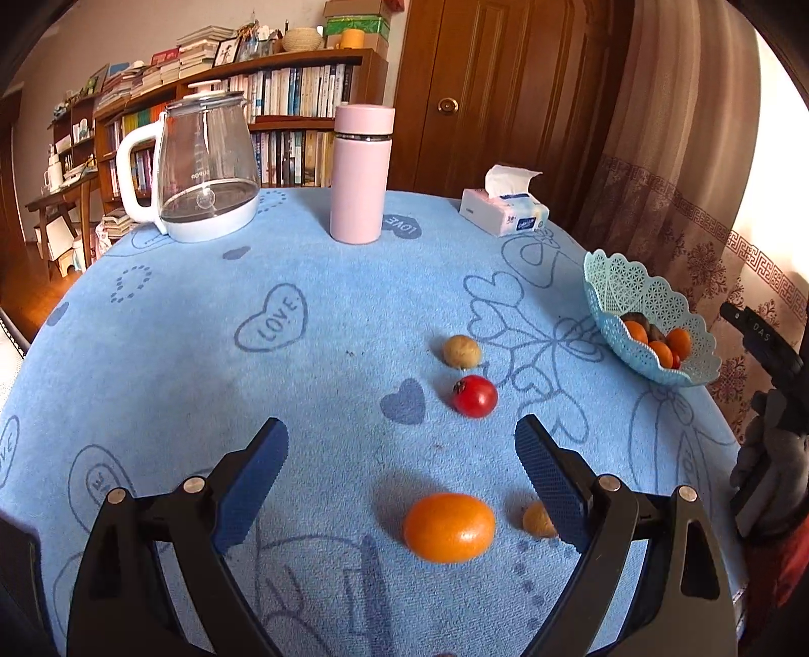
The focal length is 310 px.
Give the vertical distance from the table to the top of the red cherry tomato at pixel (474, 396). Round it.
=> 2 cm.
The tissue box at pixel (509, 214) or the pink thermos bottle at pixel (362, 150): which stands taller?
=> The pink thermos bottle.
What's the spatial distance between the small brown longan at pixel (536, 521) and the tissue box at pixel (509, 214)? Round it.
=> 40 cm.
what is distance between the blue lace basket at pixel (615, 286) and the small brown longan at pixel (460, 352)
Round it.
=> 28 cm.
